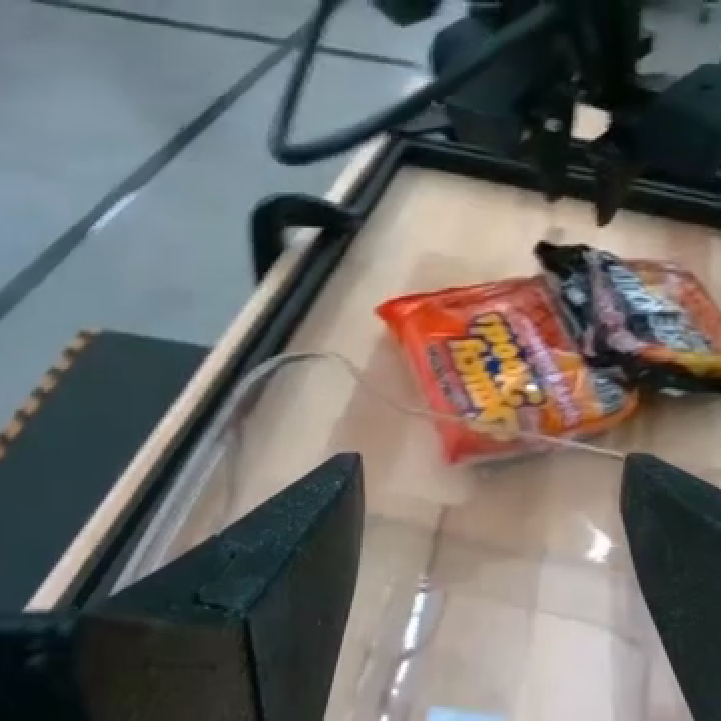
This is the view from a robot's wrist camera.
Suppose you drive the end effector forward by 20 inches. Would you still come up short of the red packet near column 489, row 371? (yes/no)
Answer:
No.
